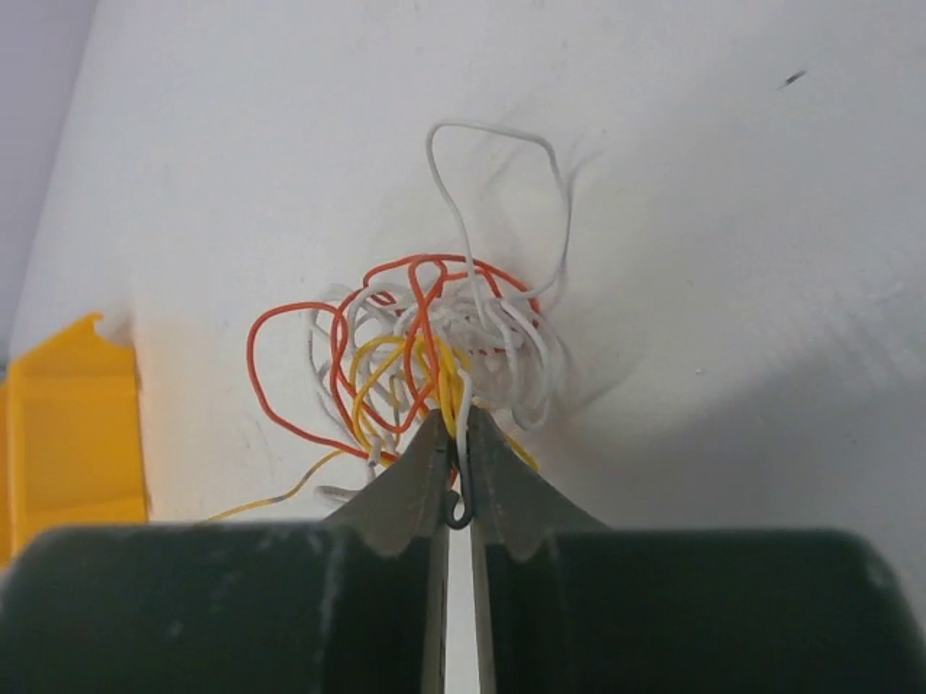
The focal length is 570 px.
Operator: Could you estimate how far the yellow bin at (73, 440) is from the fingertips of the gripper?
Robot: 35.7 centimeters in a straight line.
